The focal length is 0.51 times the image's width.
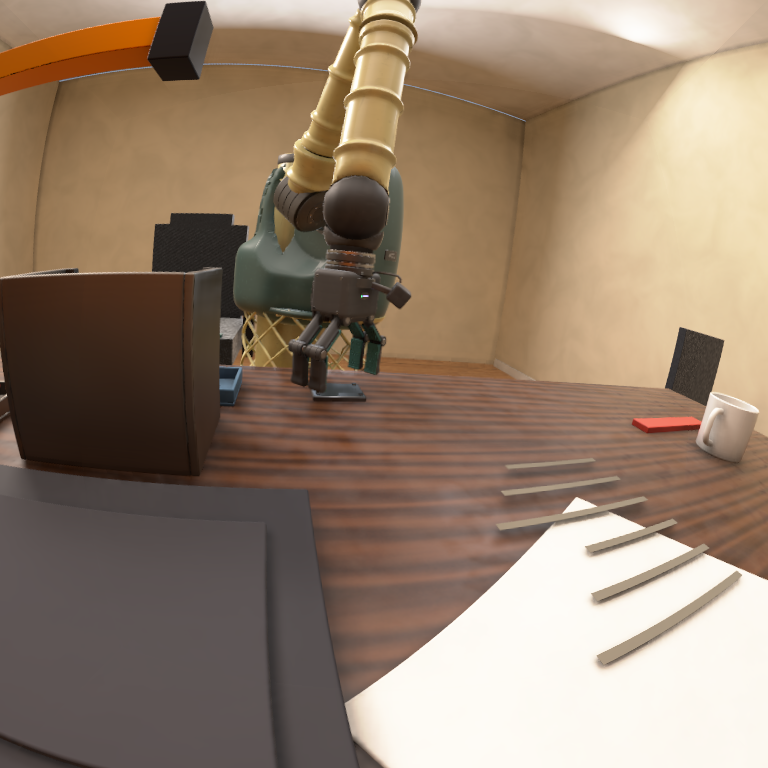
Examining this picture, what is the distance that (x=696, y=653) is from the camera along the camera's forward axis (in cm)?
14.6

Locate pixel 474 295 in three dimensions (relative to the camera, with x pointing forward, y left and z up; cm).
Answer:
(418.0, -100.8, 98.6)

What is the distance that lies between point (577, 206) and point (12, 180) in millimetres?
5390

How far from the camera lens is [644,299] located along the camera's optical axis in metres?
2.342

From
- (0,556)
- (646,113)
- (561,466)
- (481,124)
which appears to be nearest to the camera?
(0,556)

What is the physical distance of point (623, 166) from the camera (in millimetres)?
2376

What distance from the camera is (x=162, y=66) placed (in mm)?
252

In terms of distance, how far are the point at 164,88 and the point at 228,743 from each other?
4.575m

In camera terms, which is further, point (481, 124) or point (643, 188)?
point (481, 124)

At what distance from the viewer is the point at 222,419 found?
419 millimetres

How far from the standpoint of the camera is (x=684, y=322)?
2.003 meters

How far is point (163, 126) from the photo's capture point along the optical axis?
9.263 ft

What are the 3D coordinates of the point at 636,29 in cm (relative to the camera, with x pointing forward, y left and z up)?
(142.2, -169.9, 238.5)

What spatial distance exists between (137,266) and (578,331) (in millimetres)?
4214

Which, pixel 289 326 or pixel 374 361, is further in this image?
pixel 289 326

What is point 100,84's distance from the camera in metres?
2.420

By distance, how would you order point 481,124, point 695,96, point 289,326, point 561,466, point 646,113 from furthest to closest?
point 481,124 → point 646,113 → point 695,96 → point 289,326 → point 561,466

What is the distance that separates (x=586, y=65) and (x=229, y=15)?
2.897m

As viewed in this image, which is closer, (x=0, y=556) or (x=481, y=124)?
(x=0, y=556)

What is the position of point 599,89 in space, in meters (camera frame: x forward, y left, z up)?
(2.420, -1.949, 2.664)

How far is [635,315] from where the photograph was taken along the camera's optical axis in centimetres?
243.5

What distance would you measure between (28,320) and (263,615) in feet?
0.963

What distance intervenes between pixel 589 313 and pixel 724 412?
9.289 ft
